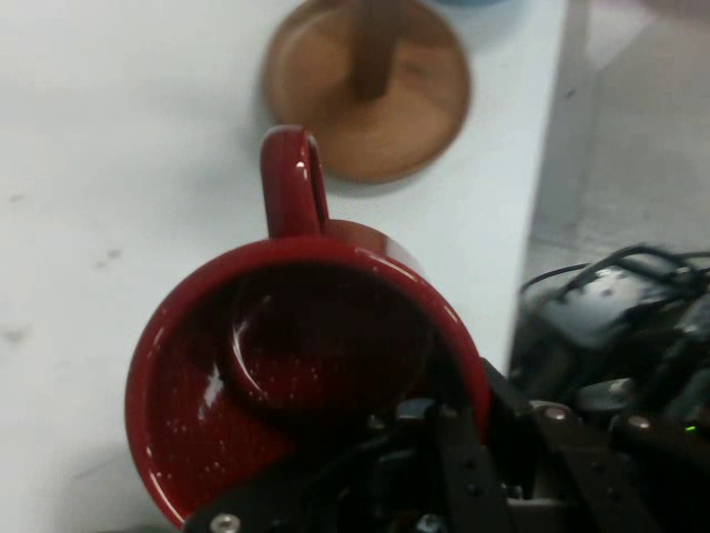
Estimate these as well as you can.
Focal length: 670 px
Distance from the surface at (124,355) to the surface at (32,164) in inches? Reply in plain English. Best guess: 6 in.
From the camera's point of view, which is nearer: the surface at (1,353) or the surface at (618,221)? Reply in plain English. The surface at (1,353), I think.
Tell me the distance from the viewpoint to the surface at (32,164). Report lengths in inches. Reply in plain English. Somewhere near 18 in.
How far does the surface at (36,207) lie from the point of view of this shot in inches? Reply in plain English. 18 in from the camera.
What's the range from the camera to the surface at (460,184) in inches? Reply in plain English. Maybe 18 in.
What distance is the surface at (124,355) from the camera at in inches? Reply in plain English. 17 in or so.
